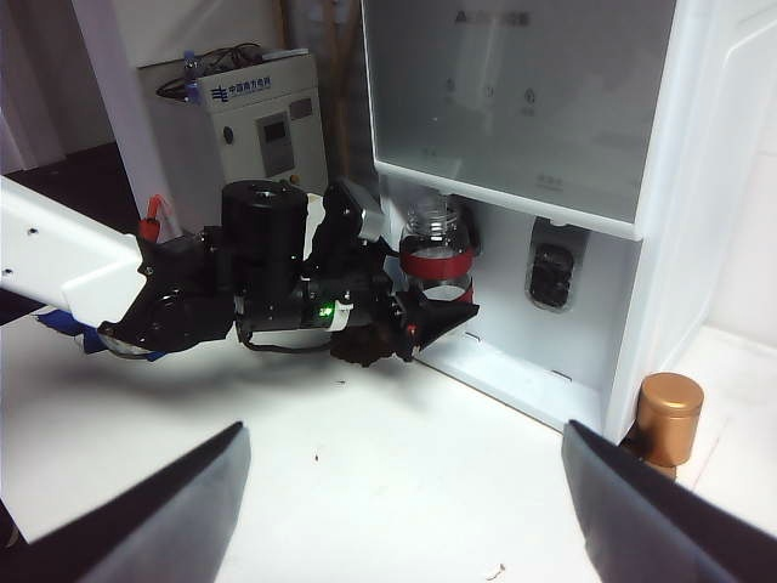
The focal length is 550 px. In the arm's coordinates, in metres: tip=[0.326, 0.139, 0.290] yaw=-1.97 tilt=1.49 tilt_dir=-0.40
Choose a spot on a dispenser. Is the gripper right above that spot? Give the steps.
Dispenser: at (631, 135)
Where the gripper would land: below the picture
Gap right in the picture ≈ 0.145 m
Gap up in the picture ≈ 0.268 m
Picture right, in the arm's axes = (cos(yaw), sin(yaw)) = (cos(-1.97), sin(-1.97)) = (-0.389, -0.921)
Picture up, in the arm's axes = (-sin(yaw), cos(yaw)) = (0.921, -0.389)
Move = gap right × picture right + gap up × picture up = 0.145 × (-0.389, -0.921) + 0.268 × (0.921, -0.389) = (0.190, -0.238) m
New position = tip + move = (0.326, 0.139) + (0.190, -0.238) = (0.516, -0.099) m
Distance to move = √(0.190² + (-0.238)²) = 0.305 m
Lined up (within 0.02 m)? 0.305 ≥ 0.02, so no
